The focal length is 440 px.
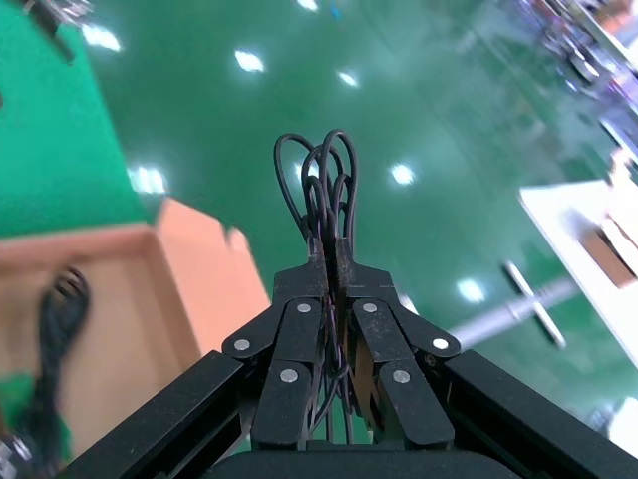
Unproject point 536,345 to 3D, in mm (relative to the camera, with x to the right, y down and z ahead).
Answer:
(430, 210, 872)

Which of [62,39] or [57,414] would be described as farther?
[62,39]

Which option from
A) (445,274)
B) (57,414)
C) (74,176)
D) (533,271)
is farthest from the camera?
(533,271)

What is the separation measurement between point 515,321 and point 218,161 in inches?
25.74

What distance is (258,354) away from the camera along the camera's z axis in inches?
3.87

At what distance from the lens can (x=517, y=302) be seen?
92.3 centimetres

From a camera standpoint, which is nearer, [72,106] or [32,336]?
[32,336]

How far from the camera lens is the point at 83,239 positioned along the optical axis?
17.71 inches

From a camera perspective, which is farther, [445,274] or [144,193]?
[445,274]

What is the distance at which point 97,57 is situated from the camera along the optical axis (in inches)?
27.27

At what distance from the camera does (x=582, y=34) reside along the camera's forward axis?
2.684m

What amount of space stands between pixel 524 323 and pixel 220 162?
0.673 m

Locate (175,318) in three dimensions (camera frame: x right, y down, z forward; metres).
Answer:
(-0.161, 0.089, 0.482)

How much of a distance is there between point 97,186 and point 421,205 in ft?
2.076

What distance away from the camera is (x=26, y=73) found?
582 mm

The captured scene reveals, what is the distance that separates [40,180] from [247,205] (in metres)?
0.279

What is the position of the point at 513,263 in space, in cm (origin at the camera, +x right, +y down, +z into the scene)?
(44.1, 5.6, 100.1)

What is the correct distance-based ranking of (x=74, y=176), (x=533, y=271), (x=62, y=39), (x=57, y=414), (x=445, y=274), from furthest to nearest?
(x=533, y=271)
(x=445, y=274)
(x=62, y=39)
(x=74, y=176)
(x=57, y=414)

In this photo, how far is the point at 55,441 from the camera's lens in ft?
1.238

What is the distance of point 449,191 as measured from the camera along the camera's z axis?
40.67 inches

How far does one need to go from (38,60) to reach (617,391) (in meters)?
1.222

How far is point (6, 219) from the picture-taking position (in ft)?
1.535

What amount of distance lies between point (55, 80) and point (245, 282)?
398mm
